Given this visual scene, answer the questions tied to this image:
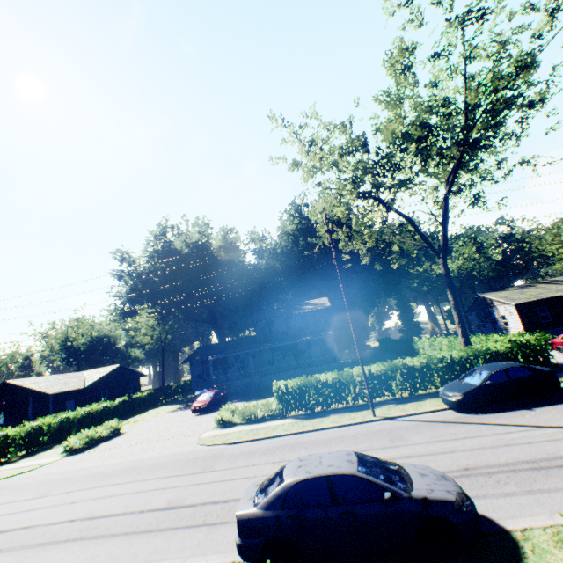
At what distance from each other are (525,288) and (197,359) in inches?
1691

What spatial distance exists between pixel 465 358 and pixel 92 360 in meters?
75.9

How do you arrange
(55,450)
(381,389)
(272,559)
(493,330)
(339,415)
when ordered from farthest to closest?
(493,330) > (55,450) > (381,389) > (339,415) > (272,559)

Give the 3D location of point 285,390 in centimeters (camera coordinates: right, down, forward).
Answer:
(26, 720, 1866)

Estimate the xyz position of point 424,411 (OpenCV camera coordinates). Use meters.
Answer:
(7.09, 6.44, 13.96)

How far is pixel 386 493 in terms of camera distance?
5457mm

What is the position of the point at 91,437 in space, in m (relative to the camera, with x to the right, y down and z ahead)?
(-14.51, 11.90, 21.45)

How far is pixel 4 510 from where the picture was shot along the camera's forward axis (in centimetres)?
1178

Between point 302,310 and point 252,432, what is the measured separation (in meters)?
23.2

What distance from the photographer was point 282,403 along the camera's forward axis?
60.1 feet

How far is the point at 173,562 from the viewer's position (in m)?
6.59

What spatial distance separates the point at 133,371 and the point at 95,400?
807cm

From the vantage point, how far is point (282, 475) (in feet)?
20.9

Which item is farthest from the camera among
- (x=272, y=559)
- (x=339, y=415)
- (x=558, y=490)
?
(x=339, y=415)

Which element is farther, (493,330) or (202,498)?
(493,330)

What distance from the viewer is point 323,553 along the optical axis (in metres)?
5.44

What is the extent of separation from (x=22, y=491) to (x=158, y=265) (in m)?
39.2

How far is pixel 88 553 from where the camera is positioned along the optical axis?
7.59 meters

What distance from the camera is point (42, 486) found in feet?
46.0

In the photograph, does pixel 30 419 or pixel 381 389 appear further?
pixel 30 419

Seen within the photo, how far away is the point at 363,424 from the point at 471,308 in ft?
116

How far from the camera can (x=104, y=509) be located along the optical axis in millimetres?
10047

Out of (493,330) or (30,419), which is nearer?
(30,419)
